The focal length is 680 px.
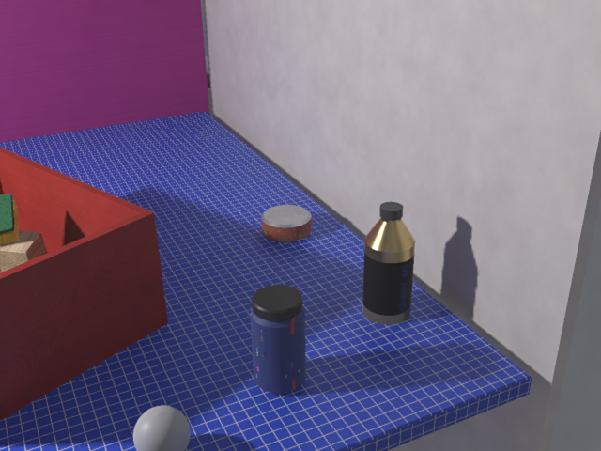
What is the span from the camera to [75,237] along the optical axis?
39.36 inches

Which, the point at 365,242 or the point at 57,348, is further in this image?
the point at 365,242

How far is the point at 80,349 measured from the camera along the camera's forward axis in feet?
2.72

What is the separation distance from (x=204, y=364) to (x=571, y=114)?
521 mm

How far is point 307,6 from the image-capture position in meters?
1.21

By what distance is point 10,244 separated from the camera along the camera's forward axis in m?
0.91

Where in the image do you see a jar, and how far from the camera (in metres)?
[278, 338], 0.761 metres

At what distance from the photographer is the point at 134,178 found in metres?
1.40

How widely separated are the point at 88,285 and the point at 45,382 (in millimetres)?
125

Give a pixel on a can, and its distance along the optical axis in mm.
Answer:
(286, 224), 1125 mm

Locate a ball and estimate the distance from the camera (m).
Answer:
[161,430], 0.681 m

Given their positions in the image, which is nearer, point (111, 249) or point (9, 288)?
point (9, 288)

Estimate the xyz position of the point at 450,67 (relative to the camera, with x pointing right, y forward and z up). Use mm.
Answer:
(195, 880, 206)

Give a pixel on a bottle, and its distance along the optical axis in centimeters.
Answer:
(388, 268), 88.5 centimeters

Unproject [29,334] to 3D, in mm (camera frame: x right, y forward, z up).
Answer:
(-307, 768, -124)

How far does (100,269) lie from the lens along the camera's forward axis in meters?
0.82

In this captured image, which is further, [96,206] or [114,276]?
[96,206]

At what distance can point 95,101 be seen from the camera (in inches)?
65.80

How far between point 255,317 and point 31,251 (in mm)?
349

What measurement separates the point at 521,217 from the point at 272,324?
0.33 m

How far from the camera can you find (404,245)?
0.88 metres
